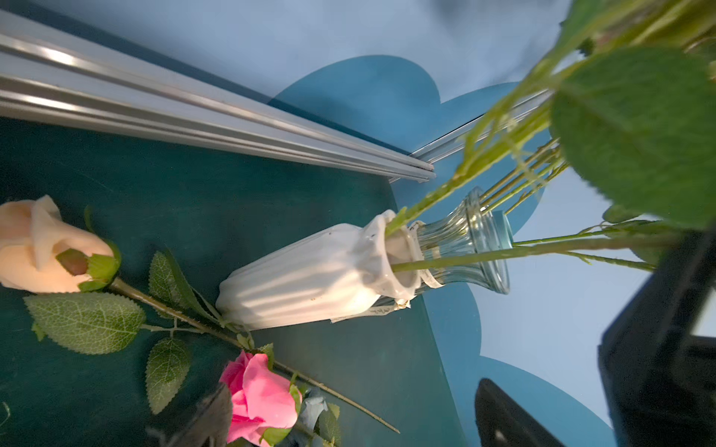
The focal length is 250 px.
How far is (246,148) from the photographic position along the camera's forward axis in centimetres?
21.7

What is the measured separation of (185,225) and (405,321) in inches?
15.60

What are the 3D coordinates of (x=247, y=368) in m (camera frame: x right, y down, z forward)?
(-0.069, 0.077, 0.162)

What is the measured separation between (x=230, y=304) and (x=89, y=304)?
0.086 metres

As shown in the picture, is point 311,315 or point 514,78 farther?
point 514,78

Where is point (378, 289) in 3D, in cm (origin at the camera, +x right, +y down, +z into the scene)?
(1.5, 2.8, 15.0)

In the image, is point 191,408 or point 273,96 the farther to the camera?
point 273,96

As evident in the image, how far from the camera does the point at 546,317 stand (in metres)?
0.516

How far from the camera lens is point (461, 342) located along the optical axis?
0.597 meters

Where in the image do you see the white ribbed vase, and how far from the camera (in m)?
(310, 279), 0.166 m

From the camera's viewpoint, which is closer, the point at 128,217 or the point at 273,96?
the point at 128,217

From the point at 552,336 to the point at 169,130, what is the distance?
0.687 metres

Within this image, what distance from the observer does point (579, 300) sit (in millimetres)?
484

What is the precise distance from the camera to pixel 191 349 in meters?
0.202

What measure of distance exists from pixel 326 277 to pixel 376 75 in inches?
9.03

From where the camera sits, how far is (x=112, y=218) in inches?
7.02

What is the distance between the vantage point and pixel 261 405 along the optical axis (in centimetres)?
15.6

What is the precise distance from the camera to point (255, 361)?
170 millimetres
